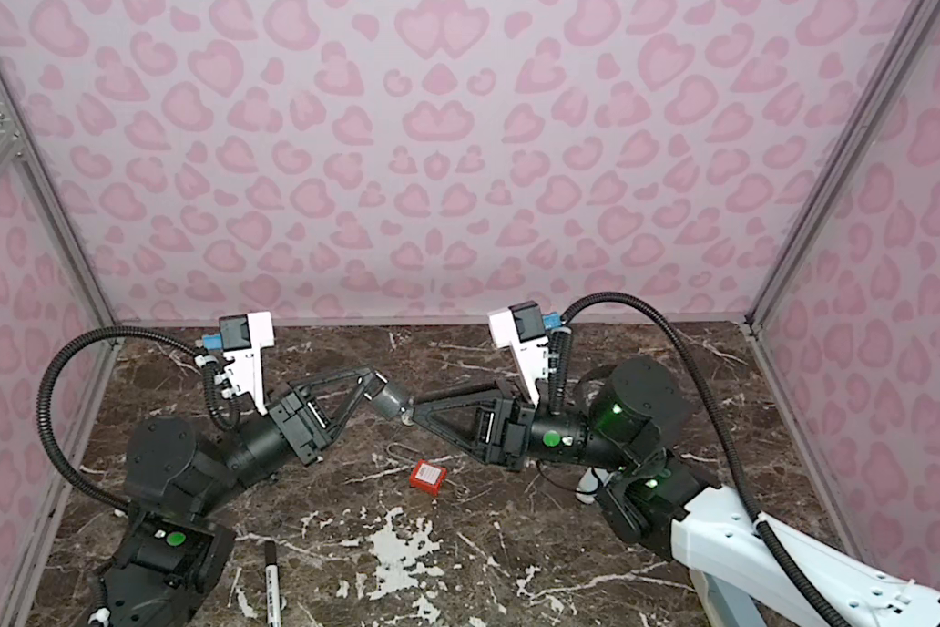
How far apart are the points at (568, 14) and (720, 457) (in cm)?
67.0
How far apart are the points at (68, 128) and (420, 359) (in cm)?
63.8
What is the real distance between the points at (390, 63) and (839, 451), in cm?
89.9
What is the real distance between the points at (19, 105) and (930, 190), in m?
1.220
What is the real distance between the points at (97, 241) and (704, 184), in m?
0.979
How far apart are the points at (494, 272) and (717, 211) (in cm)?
37.0
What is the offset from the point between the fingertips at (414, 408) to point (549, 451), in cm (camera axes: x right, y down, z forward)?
12.2, 3.8, -1.9
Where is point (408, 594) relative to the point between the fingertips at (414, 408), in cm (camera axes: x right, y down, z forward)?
-0.2, 25.8, 26.8
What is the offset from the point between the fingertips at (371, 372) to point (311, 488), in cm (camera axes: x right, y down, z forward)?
-10.4, 16.8, 37.3
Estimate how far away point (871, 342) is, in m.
1.005
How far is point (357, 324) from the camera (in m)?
1.232
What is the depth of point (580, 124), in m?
0.986
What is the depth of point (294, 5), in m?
0.870
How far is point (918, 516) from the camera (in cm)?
91.5
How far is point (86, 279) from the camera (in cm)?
116.1
